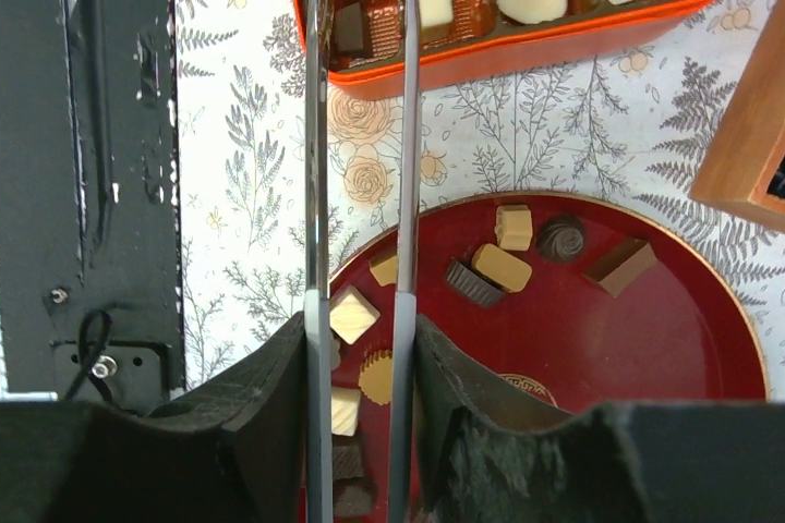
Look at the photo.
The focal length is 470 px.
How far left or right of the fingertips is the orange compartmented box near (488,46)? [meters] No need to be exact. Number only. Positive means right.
0.06

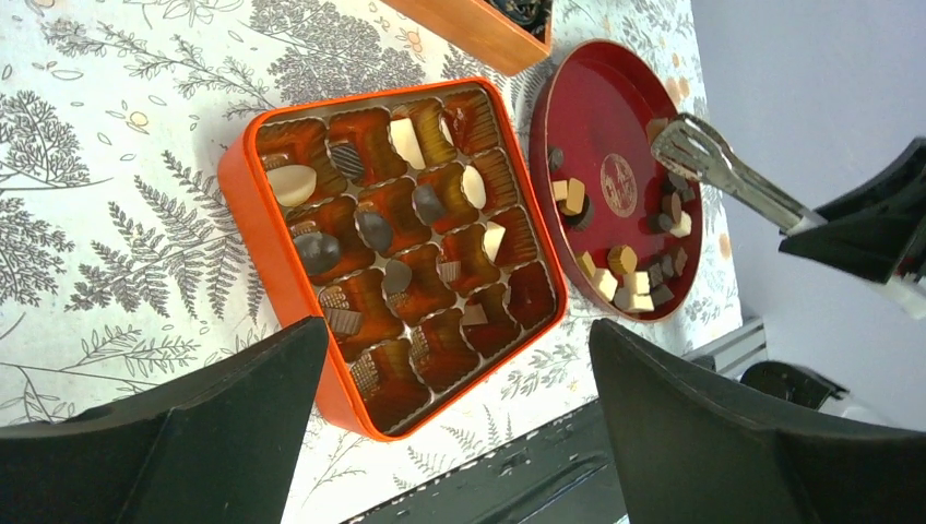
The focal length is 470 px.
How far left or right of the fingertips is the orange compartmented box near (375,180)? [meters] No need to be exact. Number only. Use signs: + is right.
-0.05

